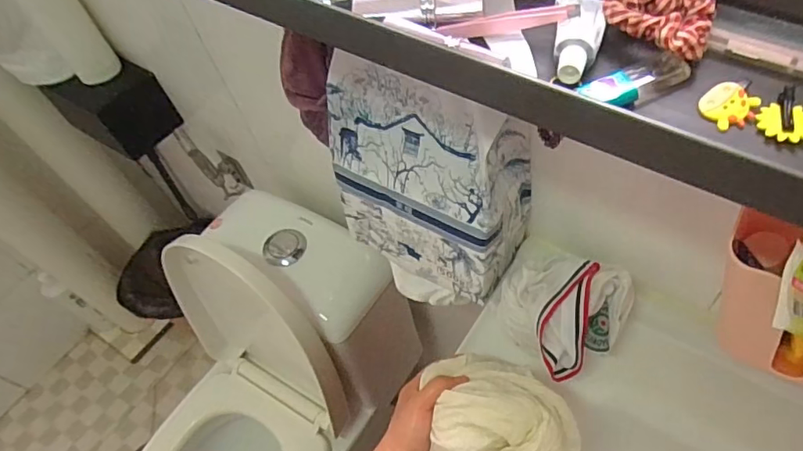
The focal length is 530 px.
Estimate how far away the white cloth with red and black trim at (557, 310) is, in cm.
56.9
